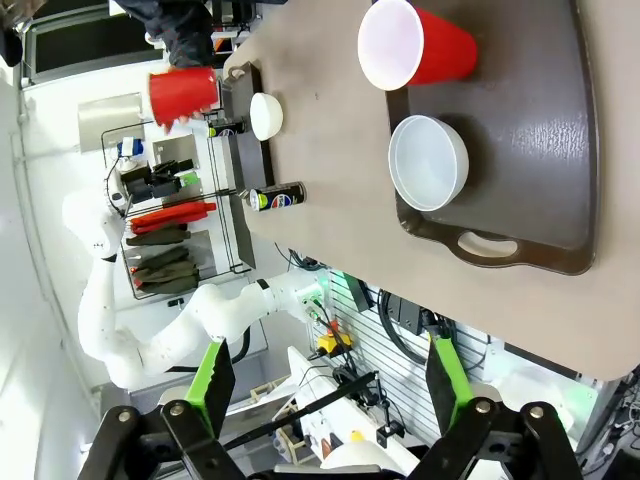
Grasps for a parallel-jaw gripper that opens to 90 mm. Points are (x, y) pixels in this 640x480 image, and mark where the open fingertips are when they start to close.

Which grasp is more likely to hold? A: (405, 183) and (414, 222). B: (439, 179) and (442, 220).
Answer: B

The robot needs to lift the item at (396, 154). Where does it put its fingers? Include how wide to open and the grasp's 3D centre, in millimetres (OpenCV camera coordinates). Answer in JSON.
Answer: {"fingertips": [[450, 177], [468, 218]], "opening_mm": 52, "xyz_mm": [163, -59, 402]}

